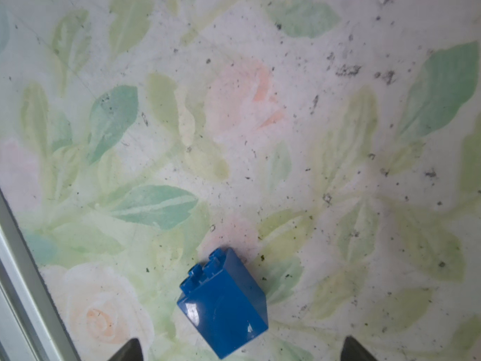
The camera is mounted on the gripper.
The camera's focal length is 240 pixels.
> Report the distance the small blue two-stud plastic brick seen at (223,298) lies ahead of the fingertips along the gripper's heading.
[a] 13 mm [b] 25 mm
b
